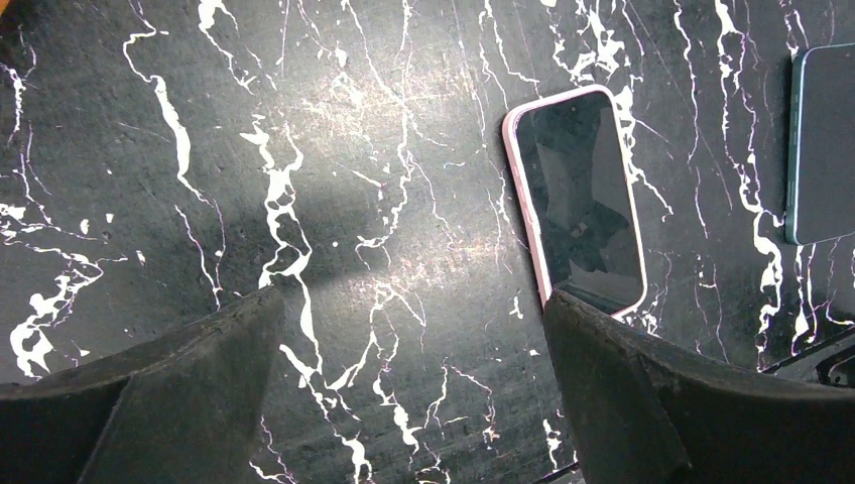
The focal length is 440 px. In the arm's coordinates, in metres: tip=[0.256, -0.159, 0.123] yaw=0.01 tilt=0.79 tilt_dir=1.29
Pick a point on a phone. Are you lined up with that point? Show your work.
Phone: at (560, 130)
Spot straight below the gripper: (362, 254)
Error right in the picture ~ 0.117 m
Error up in the picture ~ 0.073 m
Picture right, in the arm's axes = (cos(yaw), sin(yaw)) = (cos(0.01), sin(0.01)) = (1.000, 0.010)
Picture up, in the arm's axes = (-sin(yaw), cos(yaw)) = (-0.010, 1.000)
Move = error right * picture right + error up * picture up = 0.117 * (1.000, 0.010) + 0.073 * (-0.010, 1.000) = (0.116, 0.074) m
Goal = tip + move = (0.256, -0.159) + (0.116, 0.074) = (0.372, -0.085) m
Distance to move = sqrt(0.116**2 + 0.074**2) = 0.138 m
Lined up (within 0.02 m)? 0.138 >= 0.02, so no
